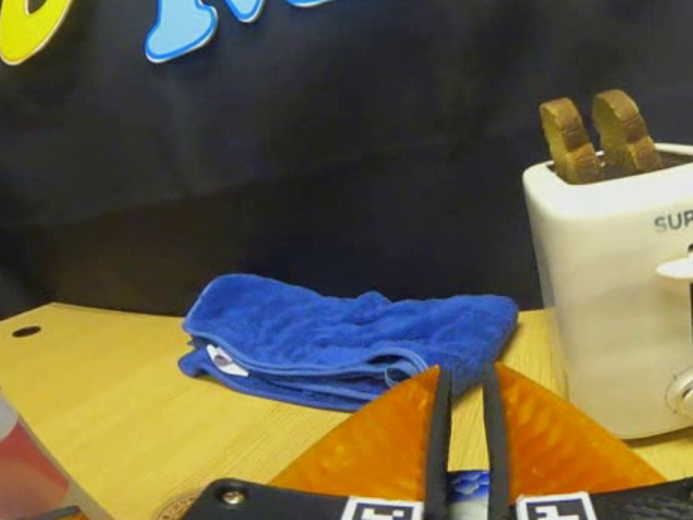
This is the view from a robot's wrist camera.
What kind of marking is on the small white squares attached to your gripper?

Black-and-white blocky tag patterns

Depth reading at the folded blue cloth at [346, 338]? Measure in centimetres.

Approx. 39.8 centimeters.

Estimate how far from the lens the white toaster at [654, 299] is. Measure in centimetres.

Approx. 17.6 centimeters.

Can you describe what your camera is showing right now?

My gripper is over a light wooden table with a folded blue cloth and a white toaster holding bread, in front of a dark backdrop.

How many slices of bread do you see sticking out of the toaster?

Two slices

